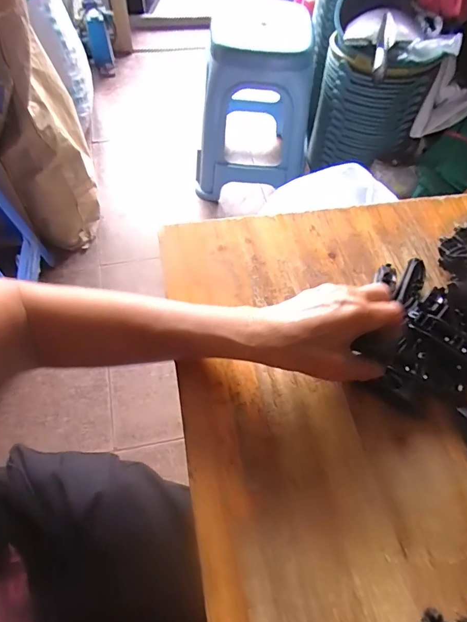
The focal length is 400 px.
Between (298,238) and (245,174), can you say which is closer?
(298,238)

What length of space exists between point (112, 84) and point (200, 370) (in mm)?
2204

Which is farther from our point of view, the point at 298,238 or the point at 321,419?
the point at 298,238

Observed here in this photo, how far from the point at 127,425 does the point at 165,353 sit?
0.837 meters

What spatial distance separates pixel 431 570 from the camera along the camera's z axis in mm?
275

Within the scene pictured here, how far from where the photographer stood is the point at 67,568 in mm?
317

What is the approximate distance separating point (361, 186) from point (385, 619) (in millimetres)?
770

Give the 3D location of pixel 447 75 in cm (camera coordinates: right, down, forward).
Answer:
(59.3, -64.7, 116.3)

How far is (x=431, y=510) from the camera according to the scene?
29.5cm

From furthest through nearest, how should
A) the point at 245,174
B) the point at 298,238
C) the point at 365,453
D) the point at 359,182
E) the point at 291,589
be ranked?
the point at 245,174 > the point at 359,182 > the point at 298,238 > the point at 365,453 > the point at 291,589

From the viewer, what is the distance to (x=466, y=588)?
269 mm

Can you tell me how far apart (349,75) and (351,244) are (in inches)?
38.52

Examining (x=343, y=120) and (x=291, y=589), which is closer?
(x=291, y=589)

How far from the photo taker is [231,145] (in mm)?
1753

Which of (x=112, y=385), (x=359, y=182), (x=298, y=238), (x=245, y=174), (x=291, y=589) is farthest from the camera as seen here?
(x=245, y=174)

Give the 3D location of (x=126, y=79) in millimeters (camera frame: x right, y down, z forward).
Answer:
(-531, -1136, 2090)

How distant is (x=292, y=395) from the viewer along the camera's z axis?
339 mm

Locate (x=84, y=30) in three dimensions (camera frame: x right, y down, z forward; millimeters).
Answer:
(-726, -1359, 2079)

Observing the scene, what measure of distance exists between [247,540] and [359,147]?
4.252ft

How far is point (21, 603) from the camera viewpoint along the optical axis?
278mm

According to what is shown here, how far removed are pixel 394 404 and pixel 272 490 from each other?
0.125 metres

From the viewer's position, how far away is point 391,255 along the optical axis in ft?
1.416

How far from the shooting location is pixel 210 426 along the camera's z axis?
1.045 ft
